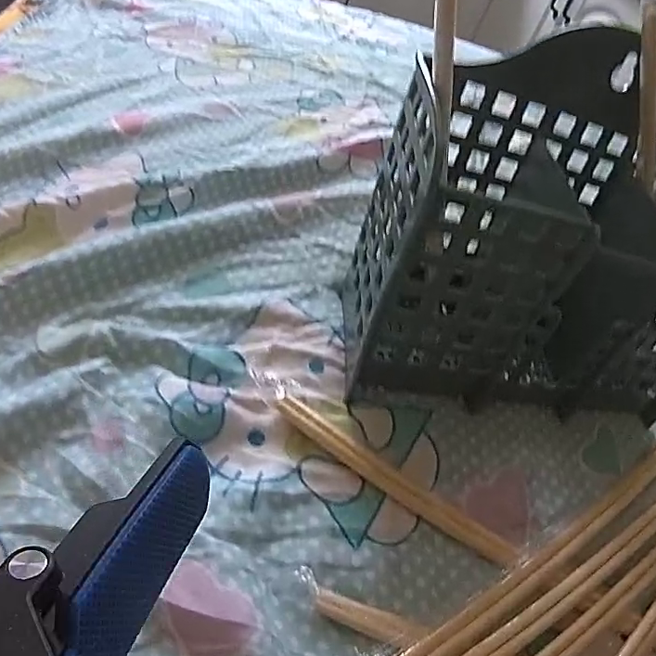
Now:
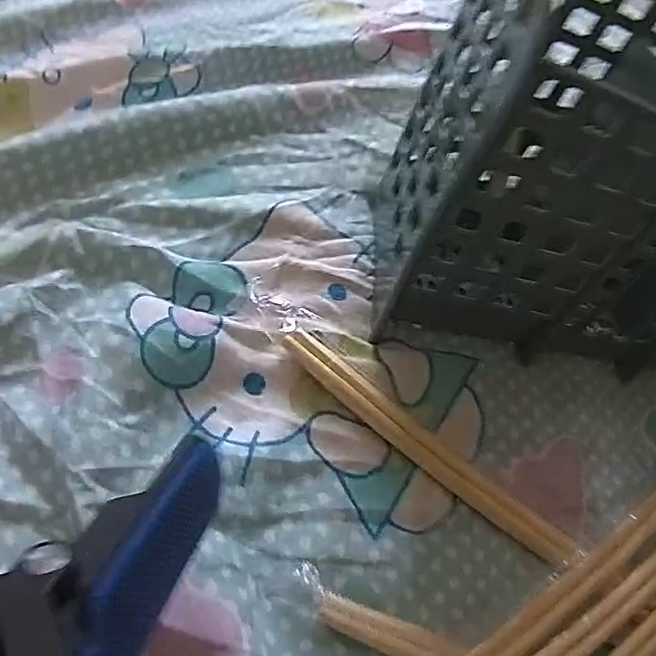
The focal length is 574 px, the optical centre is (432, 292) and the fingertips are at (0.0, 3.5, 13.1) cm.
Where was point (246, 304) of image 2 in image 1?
[246, 379]
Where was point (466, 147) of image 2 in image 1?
[398, 248]
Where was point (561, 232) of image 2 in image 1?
[481, 305]
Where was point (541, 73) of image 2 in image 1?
[443, 192]
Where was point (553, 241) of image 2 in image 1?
[476, 313]
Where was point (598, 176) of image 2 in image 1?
[501, 259]
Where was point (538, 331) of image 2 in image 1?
[481, 385]
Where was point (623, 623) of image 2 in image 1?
[568, 611]
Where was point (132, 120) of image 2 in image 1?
[143, 238]
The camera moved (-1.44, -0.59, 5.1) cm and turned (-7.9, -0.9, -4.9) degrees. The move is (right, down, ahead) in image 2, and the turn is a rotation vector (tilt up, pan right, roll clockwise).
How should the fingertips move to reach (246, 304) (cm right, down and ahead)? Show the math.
Same point in image 1: (246, 379)
Lens distortion: too large to triangulate
Estimated depth ~ 16.6 cm
Right of the camera ~ -5.6 cm
Down from the camera ~ 0.4 cm
From the fingertips = (right, down, depth) - fingertips = (-5.6, 0.4, 16.6) - (0.0, 3.5, 13.1) = (-5.6, -3.1, 3.5) cm
Would closing now pinch that exact spot? no
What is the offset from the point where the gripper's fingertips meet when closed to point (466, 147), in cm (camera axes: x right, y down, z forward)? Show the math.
Same point in image 1: (398, 248)
Lens distortion: small
With the camera's turn undone = (398, 248) rotated by (7.9, 0.9, 4.9) degrees = (414, 165)
Parallax in x = 414 - 466 = -52 px
Pixels from centre = 414 - 432 = -18 px
Depth = (focal length * move right - pixels from centre * move ahead) / parallax = (574 * (-1.44) - (-18) * 5.1) / (-52) = (-826.56 - (-91.8)) / (-52) = -734.76 / (-52) = 14.1 cm
Right of the camera = (x - centre x) * depth / focal length = (466 - 432) * 14.1 / 574 = 0.8 cm
Down from the camera = (y - centre y) * depth / focal length = (147 - 292) * 14.1 / 574 = -3.6 cm
From the fingertips = (right, down, depth) - fingertips = (0.8, -3.6, 14.1) - (0.0, 3.5, 13.1) = (0.8, -7.1, 1.0) cm
Would closing now pinch that exact spot? no
